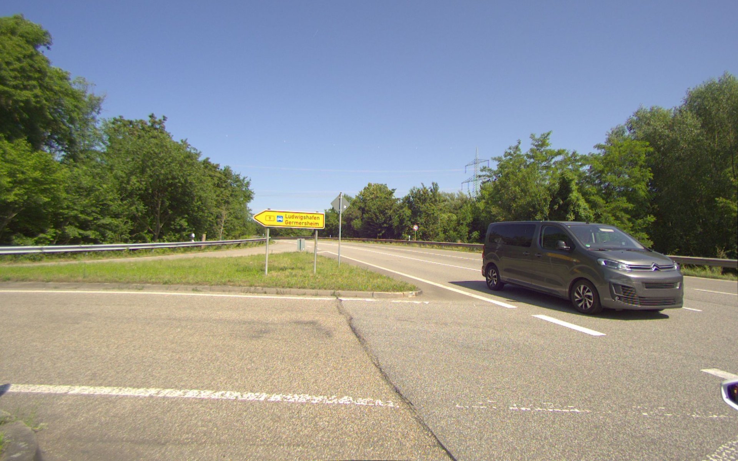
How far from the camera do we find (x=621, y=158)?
31501 mm

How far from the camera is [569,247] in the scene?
26.9ft

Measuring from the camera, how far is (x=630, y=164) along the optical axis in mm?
35028

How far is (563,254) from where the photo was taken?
26.9 feet

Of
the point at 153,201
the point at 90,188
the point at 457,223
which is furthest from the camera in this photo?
the point at 457,223

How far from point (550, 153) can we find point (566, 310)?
35.0m

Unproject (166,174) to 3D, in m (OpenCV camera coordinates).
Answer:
(-15.44, -4.23, 28.50)

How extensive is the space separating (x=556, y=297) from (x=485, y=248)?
2957mm

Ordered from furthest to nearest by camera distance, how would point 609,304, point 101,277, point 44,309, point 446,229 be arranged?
1. point 446,229
2. point 101,277
3. point 609,304
4. point 44,309

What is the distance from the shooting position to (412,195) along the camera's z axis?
5611cm

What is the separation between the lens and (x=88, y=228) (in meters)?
27.9

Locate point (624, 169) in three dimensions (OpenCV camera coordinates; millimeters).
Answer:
(20126, -4891, 30131)

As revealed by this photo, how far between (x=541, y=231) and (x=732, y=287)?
294 inches

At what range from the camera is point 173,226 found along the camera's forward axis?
34384 mm

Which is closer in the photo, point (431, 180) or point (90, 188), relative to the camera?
point (90, 188)

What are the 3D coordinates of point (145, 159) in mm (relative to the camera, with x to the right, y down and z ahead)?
(-17913, -5644, 29955)

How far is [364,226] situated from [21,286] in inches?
2503

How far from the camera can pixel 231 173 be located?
257ft

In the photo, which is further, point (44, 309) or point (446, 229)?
point (446, 229)

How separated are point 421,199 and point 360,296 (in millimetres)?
49457

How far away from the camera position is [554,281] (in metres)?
8.28

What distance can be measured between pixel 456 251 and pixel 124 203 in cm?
2543

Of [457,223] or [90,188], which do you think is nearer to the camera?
[90,188]
